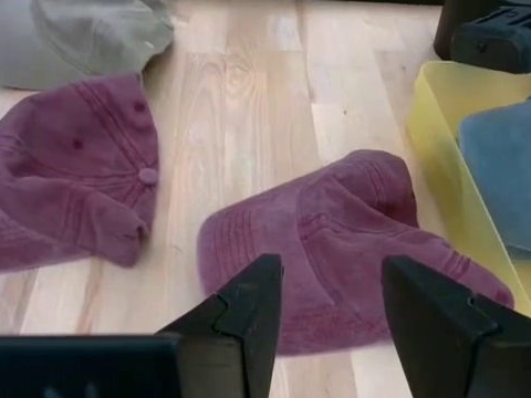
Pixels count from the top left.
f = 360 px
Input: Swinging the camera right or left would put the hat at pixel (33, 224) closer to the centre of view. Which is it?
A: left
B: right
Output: A: left
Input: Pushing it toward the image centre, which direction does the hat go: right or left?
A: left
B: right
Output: B: right
